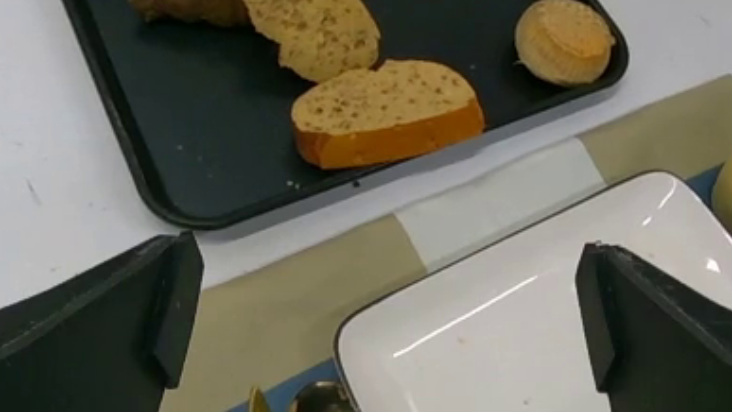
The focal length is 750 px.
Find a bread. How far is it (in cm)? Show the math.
Pixel: (407, 108)
Edge pixels: (296, 133), (472, 91)
Size in the image = sqrt((472 - 296)**2 + (133 - 91)**2) = 181 px
Actual size ~ 10.8 cm
Distance from the camera = focal length * actual size / size in the image = 750 * 10.8 / 181 = 44.8 cm
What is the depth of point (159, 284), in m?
0.14
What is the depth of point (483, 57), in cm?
51.5
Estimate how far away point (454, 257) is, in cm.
42.7
